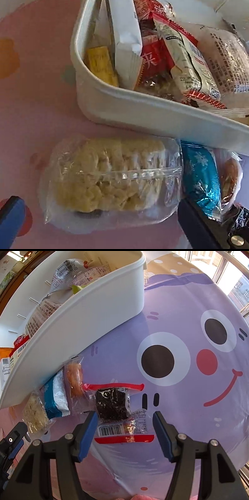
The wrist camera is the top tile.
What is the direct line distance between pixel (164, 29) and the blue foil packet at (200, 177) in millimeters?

126 millimetres

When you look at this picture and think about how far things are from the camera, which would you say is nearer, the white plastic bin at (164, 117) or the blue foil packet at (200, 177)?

the white plastic bin

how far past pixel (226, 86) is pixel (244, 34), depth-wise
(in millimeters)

44 millimetres

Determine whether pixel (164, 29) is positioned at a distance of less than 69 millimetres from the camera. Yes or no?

no

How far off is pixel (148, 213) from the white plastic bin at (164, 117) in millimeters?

73 millimetres

